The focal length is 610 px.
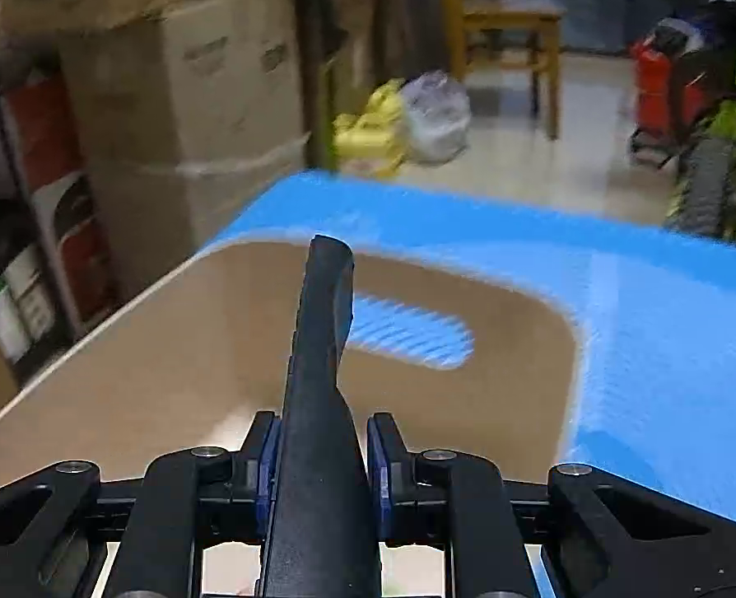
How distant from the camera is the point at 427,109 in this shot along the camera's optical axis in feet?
5.881

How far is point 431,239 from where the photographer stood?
1.853 feet

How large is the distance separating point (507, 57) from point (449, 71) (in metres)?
0.329

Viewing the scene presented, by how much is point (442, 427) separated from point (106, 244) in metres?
1.049

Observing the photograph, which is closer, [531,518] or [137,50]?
[531,518]

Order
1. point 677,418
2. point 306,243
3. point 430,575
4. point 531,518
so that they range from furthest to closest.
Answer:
1. point 677,418
2. point 306,243
3. point 430,575
4. point 531,518

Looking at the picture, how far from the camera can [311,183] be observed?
0.670 meters

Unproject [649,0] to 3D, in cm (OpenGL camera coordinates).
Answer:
(144.7, 148.7, -261.3)

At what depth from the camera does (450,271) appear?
30.4 centimetres

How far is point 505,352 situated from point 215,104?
0.837 metres

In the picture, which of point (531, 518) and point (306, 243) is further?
point (306, 243)

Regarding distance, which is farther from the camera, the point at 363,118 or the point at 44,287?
the point at 363,118

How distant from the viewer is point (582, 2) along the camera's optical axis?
278.0cm

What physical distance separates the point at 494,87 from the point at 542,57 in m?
0.539

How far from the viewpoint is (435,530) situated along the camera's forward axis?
0.304 feet

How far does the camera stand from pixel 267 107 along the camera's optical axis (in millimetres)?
1130

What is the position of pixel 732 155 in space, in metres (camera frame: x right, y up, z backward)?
(0.463, 0.178, -0.665)

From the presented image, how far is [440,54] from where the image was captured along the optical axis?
2.089 meters

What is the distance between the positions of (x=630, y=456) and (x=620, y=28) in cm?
307.1

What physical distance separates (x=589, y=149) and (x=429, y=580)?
76.68 inches

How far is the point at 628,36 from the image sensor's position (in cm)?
277.6

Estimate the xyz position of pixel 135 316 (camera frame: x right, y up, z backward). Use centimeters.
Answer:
(-11.4, -0.9, -28.8)

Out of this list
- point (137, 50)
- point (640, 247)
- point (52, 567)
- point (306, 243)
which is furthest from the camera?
point (137, 50)
